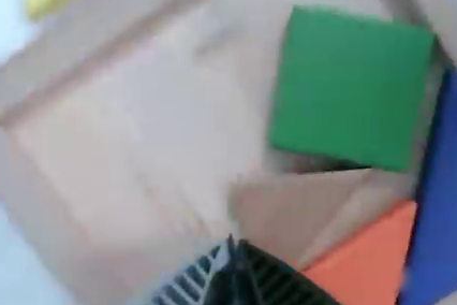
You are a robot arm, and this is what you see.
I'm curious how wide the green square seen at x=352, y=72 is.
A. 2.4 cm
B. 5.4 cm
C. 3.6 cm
C.
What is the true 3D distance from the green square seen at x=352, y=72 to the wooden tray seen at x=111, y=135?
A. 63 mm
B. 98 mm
A.
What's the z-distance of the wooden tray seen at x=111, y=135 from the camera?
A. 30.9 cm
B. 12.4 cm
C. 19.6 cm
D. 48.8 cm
B.
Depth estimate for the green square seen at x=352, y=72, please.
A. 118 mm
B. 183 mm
A.
